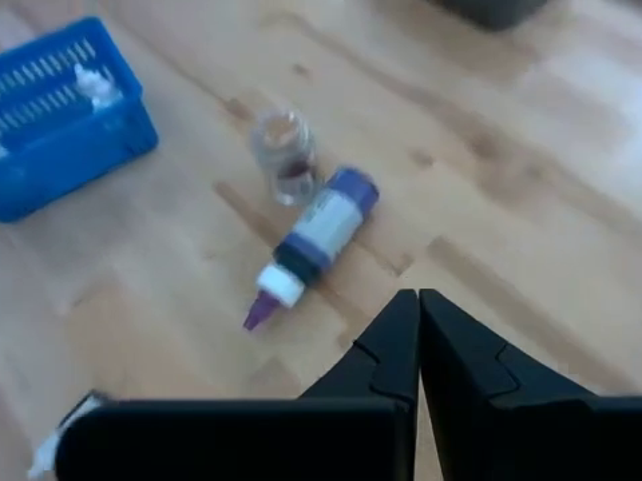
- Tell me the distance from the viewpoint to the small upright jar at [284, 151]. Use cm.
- About 27.2cm.
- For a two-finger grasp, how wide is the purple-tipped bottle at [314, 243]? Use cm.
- Roughly 3.3cm.
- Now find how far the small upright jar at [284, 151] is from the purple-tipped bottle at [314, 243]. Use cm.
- Straight line: 6.2cm.
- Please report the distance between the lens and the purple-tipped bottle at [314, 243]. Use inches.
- 10.4in.
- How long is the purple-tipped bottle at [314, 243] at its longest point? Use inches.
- I'd say 4.8in.
